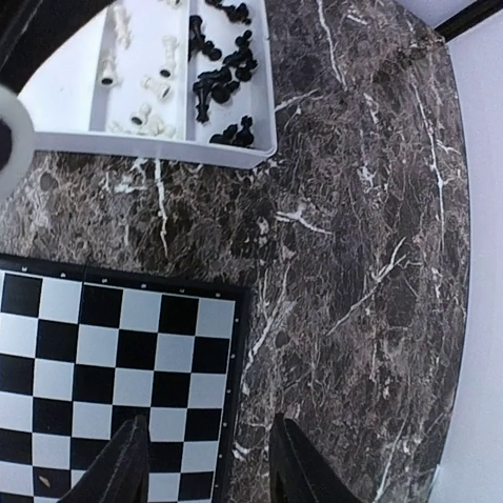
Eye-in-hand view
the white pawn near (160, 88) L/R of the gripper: left
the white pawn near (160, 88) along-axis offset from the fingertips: 11 inches
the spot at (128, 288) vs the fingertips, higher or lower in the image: higher
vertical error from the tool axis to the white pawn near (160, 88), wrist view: up: 4 inches
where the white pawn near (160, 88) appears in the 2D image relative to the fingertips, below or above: above
